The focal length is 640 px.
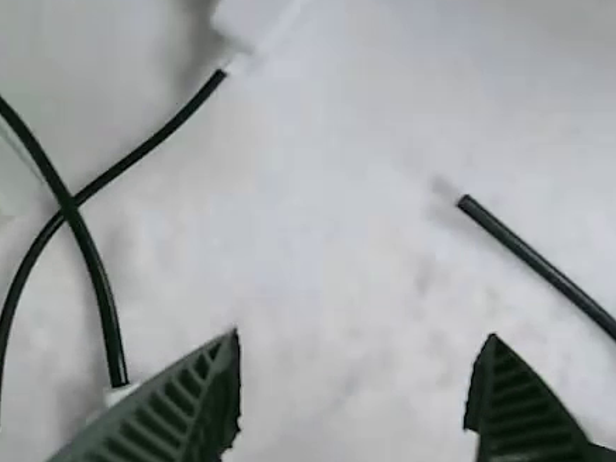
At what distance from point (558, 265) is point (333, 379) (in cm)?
8.1

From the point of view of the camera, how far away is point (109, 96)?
0.617 ft

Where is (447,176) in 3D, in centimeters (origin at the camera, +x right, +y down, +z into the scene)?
(4.3, -1.7, 20.2)

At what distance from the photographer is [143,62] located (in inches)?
7.35

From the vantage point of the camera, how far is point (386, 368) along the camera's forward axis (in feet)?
0.684

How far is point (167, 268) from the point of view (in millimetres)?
193

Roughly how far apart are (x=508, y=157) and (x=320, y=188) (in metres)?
0.059

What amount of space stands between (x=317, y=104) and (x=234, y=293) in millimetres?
63

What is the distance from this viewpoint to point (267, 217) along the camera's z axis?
0.194 meters

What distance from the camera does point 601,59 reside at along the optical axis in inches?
7.92

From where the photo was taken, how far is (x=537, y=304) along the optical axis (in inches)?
8.37

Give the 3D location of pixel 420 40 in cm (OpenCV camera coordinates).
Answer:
(3.3, -5.7, 19.3)

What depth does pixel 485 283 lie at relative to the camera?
0.687 ft

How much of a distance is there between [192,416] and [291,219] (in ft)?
0.326
